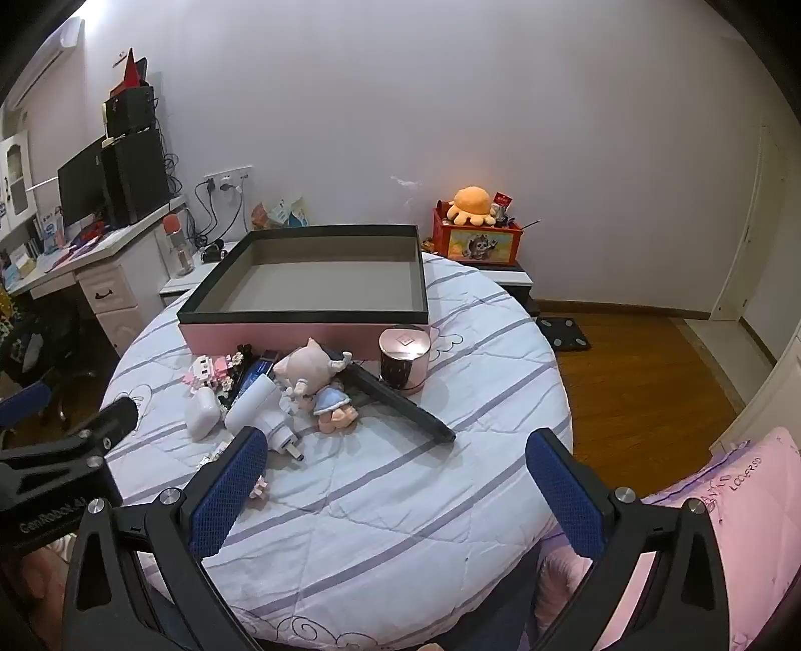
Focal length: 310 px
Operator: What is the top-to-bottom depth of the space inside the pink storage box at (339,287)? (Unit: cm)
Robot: 5
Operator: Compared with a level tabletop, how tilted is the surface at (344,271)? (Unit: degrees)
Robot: 1
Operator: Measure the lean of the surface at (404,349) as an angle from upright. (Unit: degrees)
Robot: 87
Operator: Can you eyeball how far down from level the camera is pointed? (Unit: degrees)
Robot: 38
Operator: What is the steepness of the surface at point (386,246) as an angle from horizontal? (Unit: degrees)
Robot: 77
